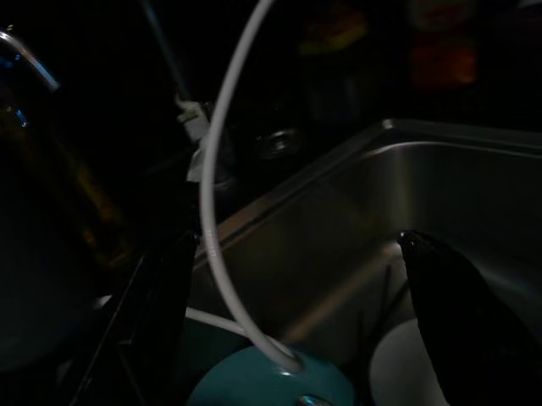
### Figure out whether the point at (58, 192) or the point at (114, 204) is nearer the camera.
point at (58, 192)

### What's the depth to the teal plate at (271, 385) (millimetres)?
412

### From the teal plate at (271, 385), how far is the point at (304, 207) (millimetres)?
218

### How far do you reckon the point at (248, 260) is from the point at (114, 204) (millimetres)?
160

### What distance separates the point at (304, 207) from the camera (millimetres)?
437

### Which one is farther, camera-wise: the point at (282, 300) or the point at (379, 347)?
point at (282, 300)

